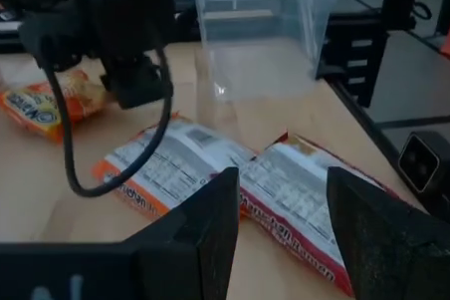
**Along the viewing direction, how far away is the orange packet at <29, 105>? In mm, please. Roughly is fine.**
365

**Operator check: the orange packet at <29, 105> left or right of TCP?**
left

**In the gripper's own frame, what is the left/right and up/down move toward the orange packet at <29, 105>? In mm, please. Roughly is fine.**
left: 272 and down: 45

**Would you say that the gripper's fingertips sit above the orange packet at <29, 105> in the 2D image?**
no

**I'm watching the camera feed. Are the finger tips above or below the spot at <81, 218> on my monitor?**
above

